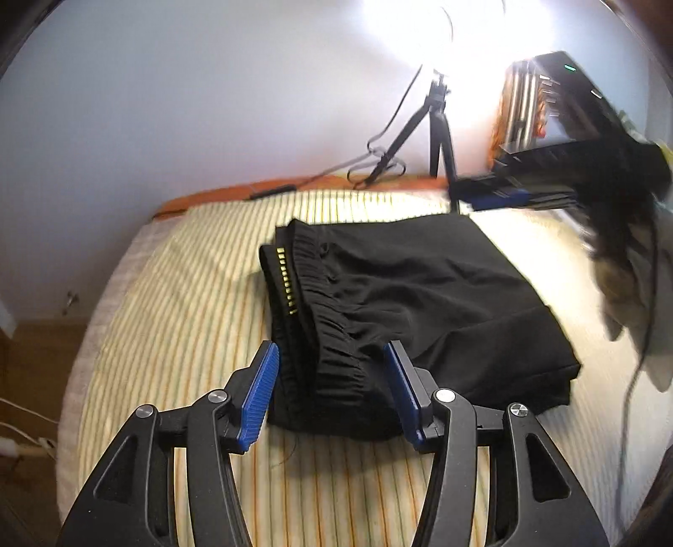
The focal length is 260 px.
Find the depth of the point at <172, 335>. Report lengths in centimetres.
19.3
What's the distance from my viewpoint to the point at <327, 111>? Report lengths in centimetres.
37.5
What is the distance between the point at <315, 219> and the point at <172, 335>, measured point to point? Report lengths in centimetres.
22.1
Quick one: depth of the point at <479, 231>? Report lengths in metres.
0.305
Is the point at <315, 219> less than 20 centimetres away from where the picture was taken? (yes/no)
No.
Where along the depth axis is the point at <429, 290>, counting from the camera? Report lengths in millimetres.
219
